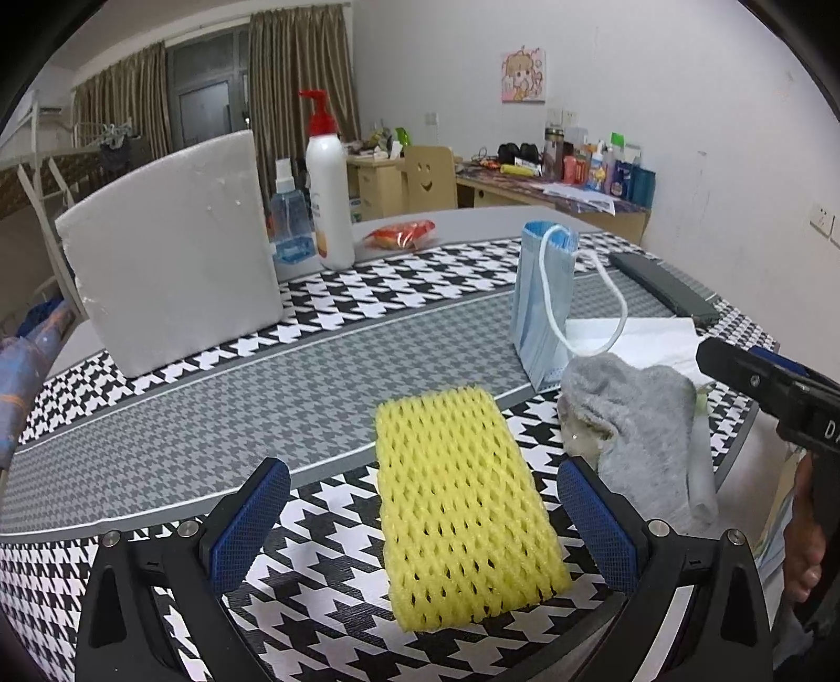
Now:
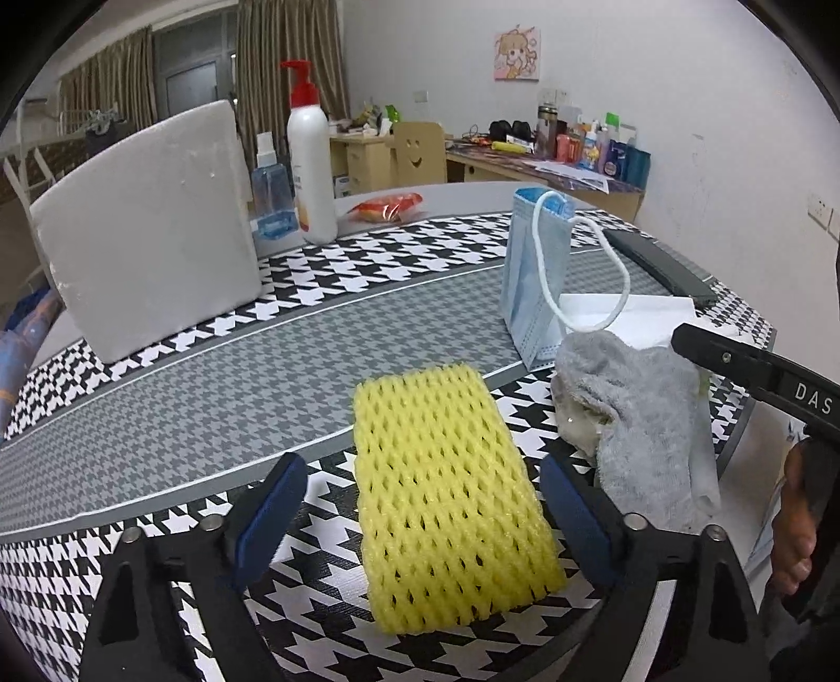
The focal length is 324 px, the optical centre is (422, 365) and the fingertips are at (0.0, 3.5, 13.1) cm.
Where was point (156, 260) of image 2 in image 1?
[181, 281]
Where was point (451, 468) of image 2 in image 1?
[466, 480]
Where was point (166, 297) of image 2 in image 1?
[187, 314]
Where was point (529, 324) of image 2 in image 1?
[537, 349]
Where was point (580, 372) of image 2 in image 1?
[583, 393]
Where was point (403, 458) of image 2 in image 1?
[422, 472]
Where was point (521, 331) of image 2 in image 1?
[530, 355]
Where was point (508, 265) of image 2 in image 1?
[518, 294]
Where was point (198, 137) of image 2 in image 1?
[223, 165]
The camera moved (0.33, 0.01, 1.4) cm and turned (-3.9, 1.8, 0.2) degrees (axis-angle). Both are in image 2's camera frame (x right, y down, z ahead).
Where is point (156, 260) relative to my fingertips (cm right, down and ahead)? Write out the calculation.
Same point in image 1: (181, 281)
Lens distortion: too large to triangulate
Estimated depth ≈ 16.1 cm
Right of the camera ≈ -18.7 cm
Down from the camera ≈ -7.4 cm
From the fingertips = (right, down, depth) − fingertips = (-18.7, -7.4, 16.1) − (0.0, 3.5, 13.1) = (-18.7, -10.9, 3.0) cm
Would the fingertips close on that exact spot? no
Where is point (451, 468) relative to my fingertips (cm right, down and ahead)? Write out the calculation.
Same point in image 1: (466, 480)
Lens distortion: too large to triangulate
Estimated depth ≈ 12.1 cm
Right of the camera ≈ 1.1 cm
Down from the camera ≈ 4.0 cm
From the fingertips = (right, down, depth) − fingertips = (1.1, 4.0, 12.1) − (0.0, 3.5, 13.1) = (1.1, 0.5, -1.0) cm
Would the fingertips close on that exact spot? yes
